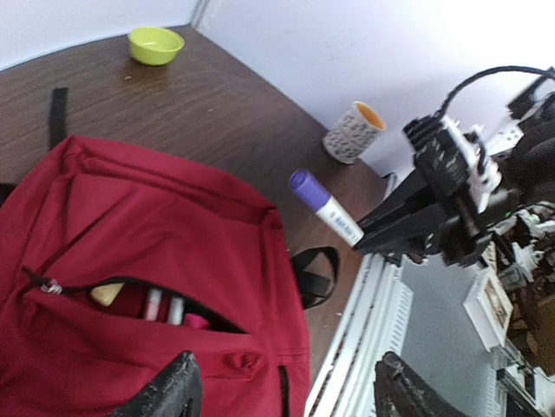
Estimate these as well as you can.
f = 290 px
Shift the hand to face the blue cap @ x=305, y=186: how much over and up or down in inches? right: 0.4, up: 1.3
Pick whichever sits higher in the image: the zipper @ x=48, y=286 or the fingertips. the zipper @ x=48, y=286
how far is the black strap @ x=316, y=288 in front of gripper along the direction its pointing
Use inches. 8.7
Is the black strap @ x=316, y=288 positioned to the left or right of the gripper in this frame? right
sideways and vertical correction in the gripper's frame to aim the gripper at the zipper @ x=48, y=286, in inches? left: 7.6, down: 1.5
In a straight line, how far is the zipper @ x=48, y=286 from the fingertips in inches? 8.3
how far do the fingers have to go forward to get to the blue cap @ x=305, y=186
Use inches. 3.9
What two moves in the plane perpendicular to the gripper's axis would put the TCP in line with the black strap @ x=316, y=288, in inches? right: 1.4, down: 5.4
